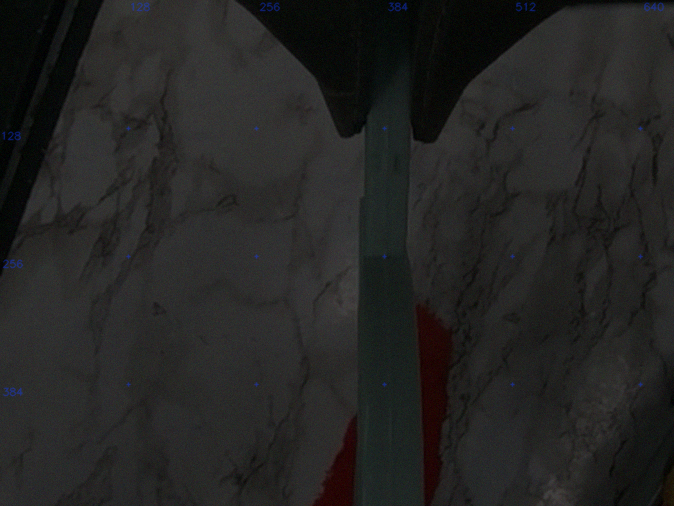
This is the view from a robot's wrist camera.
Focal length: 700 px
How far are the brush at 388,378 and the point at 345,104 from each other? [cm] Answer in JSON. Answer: {"value_cm": 4.5}
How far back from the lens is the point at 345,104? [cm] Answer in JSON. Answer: {"value_cm": 11.5}
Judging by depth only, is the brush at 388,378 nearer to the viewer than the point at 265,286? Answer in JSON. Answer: {"value": true}
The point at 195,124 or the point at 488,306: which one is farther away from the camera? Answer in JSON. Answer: {"value": "point at 195,124"}
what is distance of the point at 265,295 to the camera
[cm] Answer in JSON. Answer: {"value_cm": 34.9}
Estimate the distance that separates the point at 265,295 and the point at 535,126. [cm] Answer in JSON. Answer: {"value_cm": 15.1}
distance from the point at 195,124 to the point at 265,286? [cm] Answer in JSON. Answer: {"value_cm": 9.3}
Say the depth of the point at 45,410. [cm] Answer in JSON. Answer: {"value_cm": 40.2}
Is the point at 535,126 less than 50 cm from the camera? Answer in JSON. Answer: {"value": true}
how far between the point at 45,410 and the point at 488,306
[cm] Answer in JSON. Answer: {"value_cm": 25.8}
